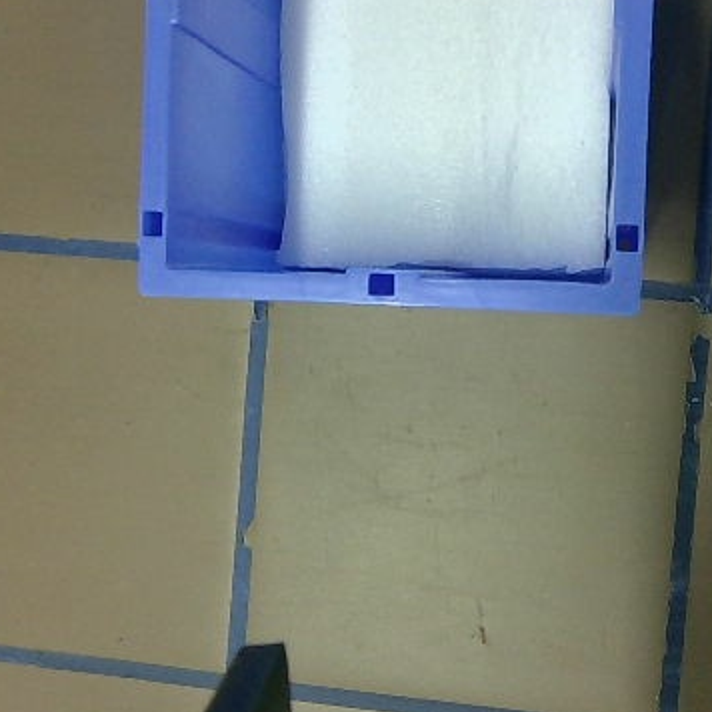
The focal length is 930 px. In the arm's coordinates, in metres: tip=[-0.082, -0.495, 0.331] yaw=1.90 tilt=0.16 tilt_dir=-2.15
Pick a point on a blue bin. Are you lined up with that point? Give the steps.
Blue bin: at (215, 105)
Where the gripper would land: (584, 443)
Error right in the picture ≈ -0.158 m
Error up in the picture ≈ 0.162 m
Picture right, in the arm's axes = (cos(yaw), sin(yaw)) = (cos(1.90), sin(1.90)) = (-0.323, 0.946)
Picture up, in the arm's axes = (-sin(yaw), cos(yaw)) = (-0.946, -0.323)
Move = error right × picture right + error up × picture up = -0.158 × (-0.323, 0.946) + 0.162 × (-0.946, -0.323) = (-0.102, -0.202) m
New position = tip + move = (-0.082, -0.495) + (-0.102, -0.202) = (-0.184, -0.697) m
Length of the move = √((-0.102)² + (-0.202)²) = 0.226 m
Lined up (within 0.02 m)? 0.226 ≥ 0.02, so no
